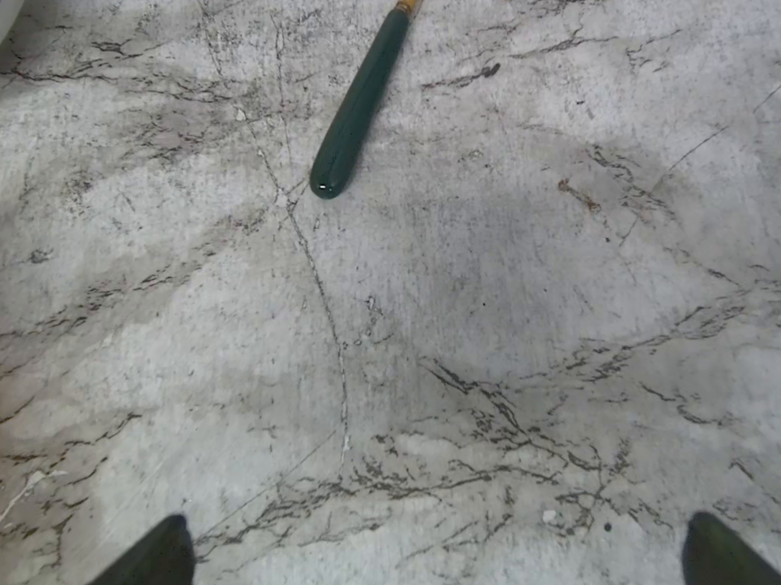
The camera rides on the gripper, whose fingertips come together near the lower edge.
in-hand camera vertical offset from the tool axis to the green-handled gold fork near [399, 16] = Up: 78 mm
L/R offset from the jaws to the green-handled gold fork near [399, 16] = Left: 20 mm
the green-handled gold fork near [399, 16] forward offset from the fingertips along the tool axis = 179 mm
